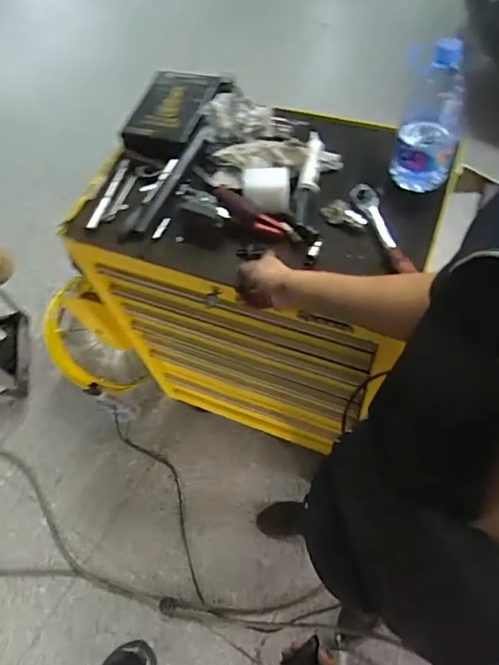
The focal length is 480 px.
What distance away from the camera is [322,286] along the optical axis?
0.659m

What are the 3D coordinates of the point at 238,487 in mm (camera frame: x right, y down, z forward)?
(-36, 512, 1593)

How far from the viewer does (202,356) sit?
1205mm

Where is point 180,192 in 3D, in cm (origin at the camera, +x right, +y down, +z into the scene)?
(-12.5, -25.3, 87.1)

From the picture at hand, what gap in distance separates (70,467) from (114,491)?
0.171 metres

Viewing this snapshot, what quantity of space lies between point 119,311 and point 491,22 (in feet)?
4.917

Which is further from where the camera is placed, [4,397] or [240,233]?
[4,397]

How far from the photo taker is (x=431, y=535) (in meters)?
0.592

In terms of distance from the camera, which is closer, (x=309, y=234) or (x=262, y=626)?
(x=309, y=234)

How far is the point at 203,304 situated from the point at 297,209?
24.7 cm

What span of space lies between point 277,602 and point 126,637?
443mm

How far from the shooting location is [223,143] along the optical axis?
0.893 metres

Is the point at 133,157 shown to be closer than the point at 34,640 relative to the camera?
Yes

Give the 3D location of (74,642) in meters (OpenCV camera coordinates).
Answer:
(-0.502, 0.888, 1.378)

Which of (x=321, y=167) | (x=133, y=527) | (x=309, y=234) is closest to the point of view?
(x=309, y=234)

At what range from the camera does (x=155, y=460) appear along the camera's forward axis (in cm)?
163.5

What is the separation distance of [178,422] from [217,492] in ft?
0.877

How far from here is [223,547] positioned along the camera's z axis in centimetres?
149.9

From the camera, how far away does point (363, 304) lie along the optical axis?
0.646 metres

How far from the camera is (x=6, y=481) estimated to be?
1.660 metres

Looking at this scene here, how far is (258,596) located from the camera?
1.403m

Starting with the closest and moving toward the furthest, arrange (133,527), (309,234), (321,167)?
(309,234) → (321,167) → (133,527)

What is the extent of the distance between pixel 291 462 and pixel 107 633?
73.4cm
